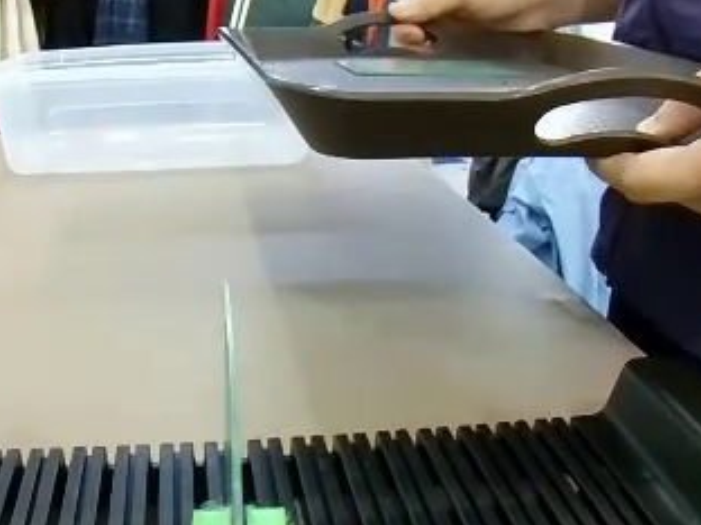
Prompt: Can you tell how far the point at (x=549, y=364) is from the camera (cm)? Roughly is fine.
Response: Approx. 39 cm

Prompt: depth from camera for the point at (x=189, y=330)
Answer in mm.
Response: Approx. 412 mm

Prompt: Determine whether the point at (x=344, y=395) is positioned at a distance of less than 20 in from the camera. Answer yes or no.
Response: Yes

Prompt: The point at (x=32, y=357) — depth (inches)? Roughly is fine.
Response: Approx. 15 in

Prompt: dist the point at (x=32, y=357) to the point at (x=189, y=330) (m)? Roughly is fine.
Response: Approx. 0.08 m

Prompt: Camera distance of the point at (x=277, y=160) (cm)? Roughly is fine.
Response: Approx. 77 cm

